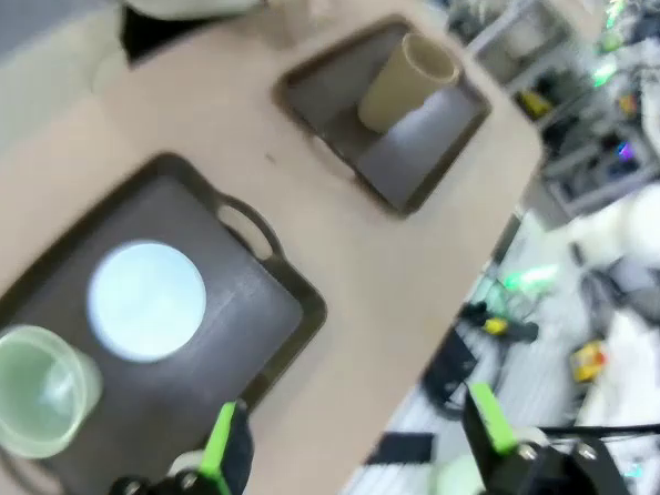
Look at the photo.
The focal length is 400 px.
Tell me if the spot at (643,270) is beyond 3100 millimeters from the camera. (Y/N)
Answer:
N
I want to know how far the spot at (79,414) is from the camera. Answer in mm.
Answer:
229 millimeters
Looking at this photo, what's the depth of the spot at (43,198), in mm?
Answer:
393 millimeters
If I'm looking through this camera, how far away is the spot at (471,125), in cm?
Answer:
73.0 centimeters
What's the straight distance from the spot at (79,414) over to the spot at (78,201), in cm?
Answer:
27.8 centimeters
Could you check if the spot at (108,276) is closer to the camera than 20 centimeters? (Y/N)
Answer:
N
